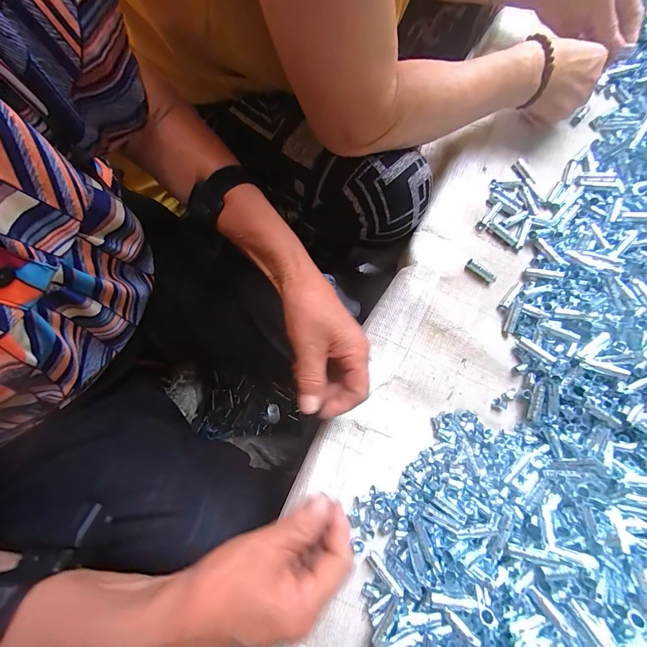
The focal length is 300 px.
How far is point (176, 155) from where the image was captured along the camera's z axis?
27.8cm

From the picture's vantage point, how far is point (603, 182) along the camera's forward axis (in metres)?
0.408

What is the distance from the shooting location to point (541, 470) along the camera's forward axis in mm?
315

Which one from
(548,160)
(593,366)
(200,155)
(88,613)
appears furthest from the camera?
(548,160)

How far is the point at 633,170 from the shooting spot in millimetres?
404

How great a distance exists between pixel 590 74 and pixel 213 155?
1.442 feet

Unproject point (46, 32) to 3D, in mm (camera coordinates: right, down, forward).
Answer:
(-160, -167, 174)

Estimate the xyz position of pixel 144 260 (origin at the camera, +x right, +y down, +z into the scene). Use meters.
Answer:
(-0.188, -0.067, 0.319)

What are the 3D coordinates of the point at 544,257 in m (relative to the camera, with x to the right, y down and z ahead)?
(0.276, -0.083, 0.380)

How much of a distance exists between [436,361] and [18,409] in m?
0.411

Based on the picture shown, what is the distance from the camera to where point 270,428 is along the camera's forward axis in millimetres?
630

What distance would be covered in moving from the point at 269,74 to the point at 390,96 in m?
0.151

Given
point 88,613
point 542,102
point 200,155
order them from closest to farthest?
1. point 88,613
2. point 200,155
3. point 542,102

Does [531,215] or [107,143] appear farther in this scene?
[531,215]

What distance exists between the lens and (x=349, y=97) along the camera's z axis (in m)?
0.281

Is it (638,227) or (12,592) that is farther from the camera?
(638,227)

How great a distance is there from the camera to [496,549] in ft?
0.936

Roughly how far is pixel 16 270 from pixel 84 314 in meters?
0.064

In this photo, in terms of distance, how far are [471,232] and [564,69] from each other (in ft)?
0.667

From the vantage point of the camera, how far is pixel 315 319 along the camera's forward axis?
25.0 cm

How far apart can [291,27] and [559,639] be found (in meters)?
0.565

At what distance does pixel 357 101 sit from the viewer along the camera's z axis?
281 millimetres

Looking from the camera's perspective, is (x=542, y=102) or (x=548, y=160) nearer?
(x=542, y=102)
